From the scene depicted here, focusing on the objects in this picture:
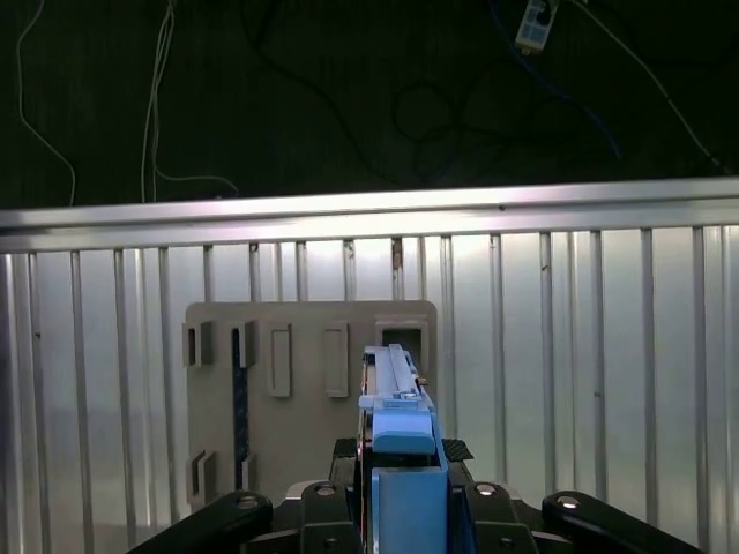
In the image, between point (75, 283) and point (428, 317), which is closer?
point (428, 317)

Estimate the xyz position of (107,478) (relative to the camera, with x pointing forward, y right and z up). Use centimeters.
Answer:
(39.3, -22.5, -16.9)

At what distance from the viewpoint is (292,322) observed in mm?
372

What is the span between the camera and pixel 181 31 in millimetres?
1235

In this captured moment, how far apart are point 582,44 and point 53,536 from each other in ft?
4.58

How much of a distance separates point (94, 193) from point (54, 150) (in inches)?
6.69

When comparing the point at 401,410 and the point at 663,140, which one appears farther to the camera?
the point at 663,140

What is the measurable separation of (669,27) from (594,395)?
121.8 centimetres

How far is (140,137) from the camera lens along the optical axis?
4.086 ft

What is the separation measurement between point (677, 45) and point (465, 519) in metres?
1.44

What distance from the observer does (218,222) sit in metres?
0.39

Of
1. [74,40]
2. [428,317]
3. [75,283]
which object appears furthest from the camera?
[74,40]

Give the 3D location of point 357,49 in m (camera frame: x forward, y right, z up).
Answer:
(1.197, -0.027, 0.618)

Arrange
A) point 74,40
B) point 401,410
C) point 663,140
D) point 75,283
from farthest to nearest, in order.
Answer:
point 74,40, point 663,140, point 75,283, point 401,410

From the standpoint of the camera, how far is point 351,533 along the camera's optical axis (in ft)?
0.31

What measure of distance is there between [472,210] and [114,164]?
1208mm

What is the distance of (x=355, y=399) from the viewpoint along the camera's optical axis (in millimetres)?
368

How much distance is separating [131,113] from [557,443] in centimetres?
133.3

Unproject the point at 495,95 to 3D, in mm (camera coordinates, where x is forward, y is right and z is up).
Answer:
(1174, 331, 486)

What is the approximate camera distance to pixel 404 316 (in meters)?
0.35

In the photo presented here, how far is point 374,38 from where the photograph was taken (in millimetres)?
1193

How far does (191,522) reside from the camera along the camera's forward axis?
102 mm

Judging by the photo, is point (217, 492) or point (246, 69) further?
point (246, 69)
